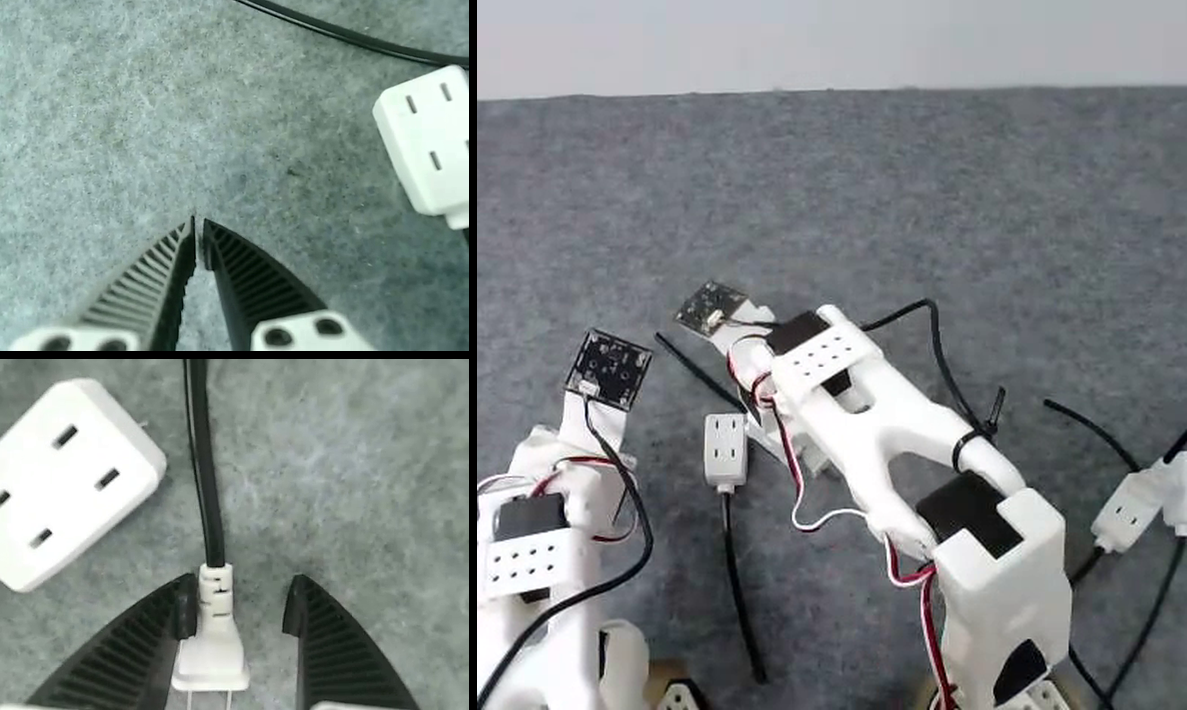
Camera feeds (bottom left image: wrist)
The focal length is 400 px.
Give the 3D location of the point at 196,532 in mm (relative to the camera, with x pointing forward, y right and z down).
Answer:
(115, -11, -1)

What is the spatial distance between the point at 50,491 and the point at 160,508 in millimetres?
31

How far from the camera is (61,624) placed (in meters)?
0.128

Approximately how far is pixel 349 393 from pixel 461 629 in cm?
8.4

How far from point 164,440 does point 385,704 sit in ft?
0.258

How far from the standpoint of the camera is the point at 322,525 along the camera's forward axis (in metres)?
0.115

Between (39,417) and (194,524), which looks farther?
(194,524)

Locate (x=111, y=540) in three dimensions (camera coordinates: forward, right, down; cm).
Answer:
(11.6, -3.5, 0.2)

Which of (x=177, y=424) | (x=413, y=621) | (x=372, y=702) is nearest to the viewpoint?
(x=372, y=702)

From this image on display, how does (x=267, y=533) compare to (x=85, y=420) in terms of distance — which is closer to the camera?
(x=85, y=420)

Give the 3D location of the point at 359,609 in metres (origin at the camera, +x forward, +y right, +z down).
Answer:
(0.126, 0.038, 0.023)

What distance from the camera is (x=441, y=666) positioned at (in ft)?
0.447

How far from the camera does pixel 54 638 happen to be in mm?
130

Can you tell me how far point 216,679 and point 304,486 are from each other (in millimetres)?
63

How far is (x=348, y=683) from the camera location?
86 mm

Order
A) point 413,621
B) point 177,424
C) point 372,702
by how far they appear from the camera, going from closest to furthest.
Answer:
point 372,702
point 177,424
point 413,621

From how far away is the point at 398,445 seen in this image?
106 millimetres

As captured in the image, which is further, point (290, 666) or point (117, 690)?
point (290, 666)

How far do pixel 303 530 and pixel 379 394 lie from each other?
4.0cm

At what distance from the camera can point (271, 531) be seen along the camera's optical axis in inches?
4.54

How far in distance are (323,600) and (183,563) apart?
42mm

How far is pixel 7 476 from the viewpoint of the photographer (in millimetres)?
87

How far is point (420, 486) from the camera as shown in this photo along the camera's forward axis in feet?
0.362
